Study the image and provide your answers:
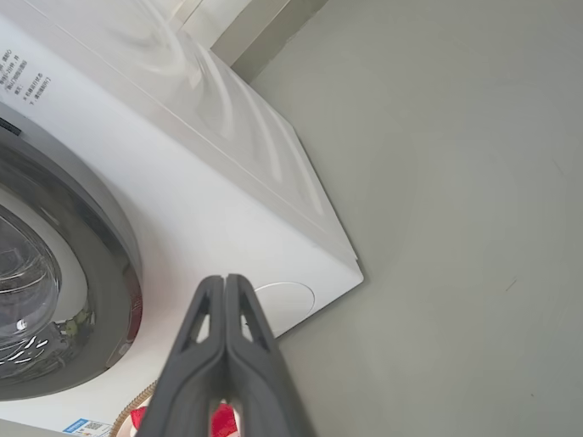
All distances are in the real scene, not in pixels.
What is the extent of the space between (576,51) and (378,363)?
41.5 centimetres

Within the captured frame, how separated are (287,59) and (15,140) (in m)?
0.766

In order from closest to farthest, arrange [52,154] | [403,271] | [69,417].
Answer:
[52,154] → [403,271] → [69,417]

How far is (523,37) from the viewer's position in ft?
1.899

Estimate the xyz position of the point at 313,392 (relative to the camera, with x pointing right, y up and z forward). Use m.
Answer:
(0.026, -0.213, 0.523)

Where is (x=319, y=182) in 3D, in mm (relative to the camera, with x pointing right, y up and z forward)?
(41, 54, 650)

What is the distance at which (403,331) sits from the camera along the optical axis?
49.0cm

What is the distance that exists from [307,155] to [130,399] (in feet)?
1.601

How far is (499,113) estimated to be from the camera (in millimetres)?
548

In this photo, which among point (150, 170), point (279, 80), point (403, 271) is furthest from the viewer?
point (279, 80)

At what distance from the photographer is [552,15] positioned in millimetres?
565

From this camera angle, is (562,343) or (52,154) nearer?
(52,154)

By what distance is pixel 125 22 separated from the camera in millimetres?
429

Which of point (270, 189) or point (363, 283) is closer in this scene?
point (270, 189)

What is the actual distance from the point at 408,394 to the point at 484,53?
17.85 inches

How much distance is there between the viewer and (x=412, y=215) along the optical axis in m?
0.557

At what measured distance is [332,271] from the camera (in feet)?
1.647

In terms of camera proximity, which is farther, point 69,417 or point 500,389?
point 69,417

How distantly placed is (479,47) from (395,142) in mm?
165

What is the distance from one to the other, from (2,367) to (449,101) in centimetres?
67.9

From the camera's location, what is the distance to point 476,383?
41.8 centimetres

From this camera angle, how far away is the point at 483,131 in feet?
1.805

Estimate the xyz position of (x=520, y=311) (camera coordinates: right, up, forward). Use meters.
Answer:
(0.208, -0.086, 0.425)
